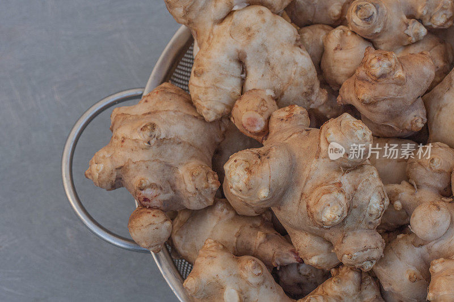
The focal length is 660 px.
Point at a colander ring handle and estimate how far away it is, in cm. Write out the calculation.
Pixel: (69, 169)
Edge pixels: (93, 105), (96, 235)
Apparent size = sqrt((96 - 93)**2 + (235 - 105)**2) = 130 px
True size ~ 6.3 cm
Distance = focal length * true size / apparent size = 660 * 6.3 / 130 = 32.0 cm
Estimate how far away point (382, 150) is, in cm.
28.1
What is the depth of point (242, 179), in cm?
23.6
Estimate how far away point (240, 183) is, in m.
0.24
